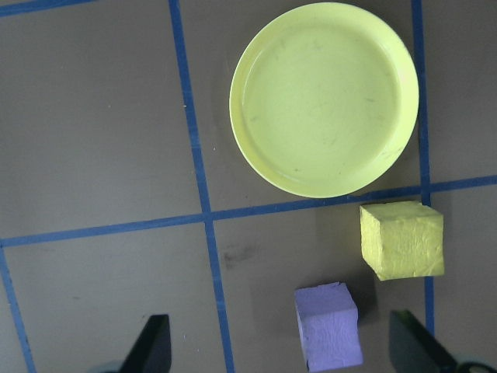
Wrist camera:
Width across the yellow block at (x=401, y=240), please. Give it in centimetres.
8.3cm

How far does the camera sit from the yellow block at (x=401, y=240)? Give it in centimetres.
33.5cm

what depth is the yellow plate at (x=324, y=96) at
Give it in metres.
0.366m

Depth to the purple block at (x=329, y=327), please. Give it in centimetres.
35.4cm

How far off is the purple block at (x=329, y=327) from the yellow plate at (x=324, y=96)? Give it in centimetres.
23.1cm

